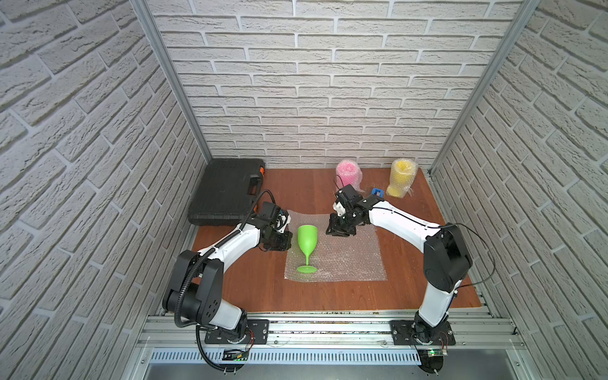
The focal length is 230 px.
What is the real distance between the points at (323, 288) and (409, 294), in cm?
31.7
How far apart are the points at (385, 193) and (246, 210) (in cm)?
66.5
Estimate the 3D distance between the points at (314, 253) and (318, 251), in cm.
1.9
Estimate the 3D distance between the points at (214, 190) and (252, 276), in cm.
43.0
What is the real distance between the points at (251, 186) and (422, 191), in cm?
84.4
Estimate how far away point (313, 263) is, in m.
0.899
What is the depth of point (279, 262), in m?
0.909
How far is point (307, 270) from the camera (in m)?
0.860
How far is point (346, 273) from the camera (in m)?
0.878
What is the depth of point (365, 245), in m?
0.954
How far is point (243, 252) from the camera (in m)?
0.575
